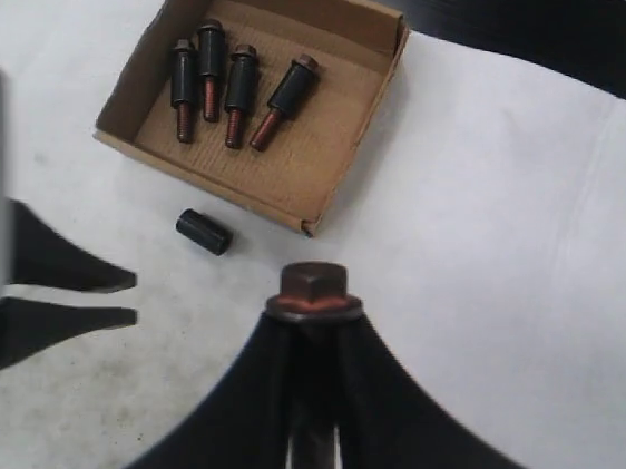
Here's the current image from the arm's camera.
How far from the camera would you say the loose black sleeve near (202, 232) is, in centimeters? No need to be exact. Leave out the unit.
35
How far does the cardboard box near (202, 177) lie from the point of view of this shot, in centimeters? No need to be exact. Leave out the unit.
34
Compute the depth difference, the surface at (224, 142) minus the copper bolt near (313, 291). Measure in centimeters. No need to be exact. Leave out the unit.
27
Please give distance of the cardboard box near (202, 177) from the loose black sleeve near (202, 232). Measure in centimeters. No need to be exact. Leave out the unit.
4
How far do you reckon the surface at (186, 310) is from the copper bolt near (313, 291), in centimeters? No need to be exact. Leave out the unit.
27
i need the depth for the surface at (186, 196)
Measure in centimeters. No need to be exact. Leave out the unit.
38
